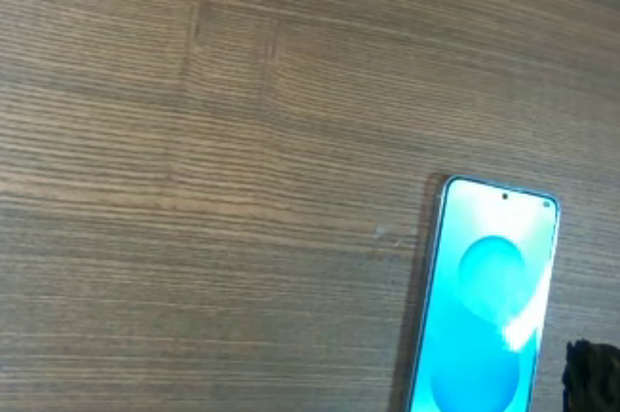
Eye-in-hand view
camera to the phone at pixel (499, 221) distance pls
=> 0.311 metres
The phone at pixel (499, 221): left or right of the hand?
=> right
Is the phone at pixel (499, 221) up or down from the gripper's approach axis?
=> down
